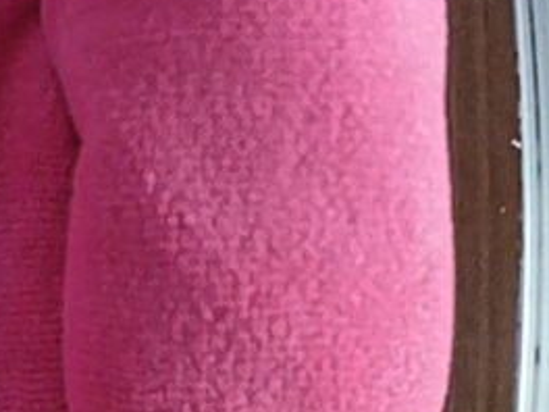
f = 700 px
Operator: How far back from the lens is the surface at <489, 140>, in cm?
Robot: 23.3
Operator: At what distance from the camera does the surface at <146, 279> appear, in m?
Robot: 0.069
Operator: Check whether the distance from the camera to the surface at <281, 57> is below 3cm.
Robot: no
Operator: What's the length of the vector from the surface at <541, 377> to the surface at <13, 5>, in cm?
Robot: 21.8
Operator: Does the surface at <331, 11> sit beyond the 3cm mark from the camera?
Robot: yes
